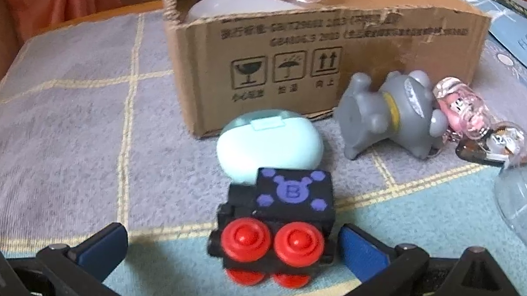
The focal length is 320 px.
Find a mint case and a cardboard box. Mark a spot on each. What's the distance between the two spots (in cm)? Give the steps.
Mint case: at (268, 147), depth ≈ 16.9 cm
Cardboard box: at (327, 67), depth ≈ 18.6 cm
Difference across the image ≈ 6.2 cm
Depth difference = 18.6 - 16.9 = 1.7 cm
Distance = √(difference across the image² + depth difference²) = √(6.2² + 1.7²) = 6.4 cm
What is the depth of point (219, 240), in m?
0.131
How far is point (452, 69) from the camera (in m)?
0.211
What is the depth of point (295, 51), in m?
0.172
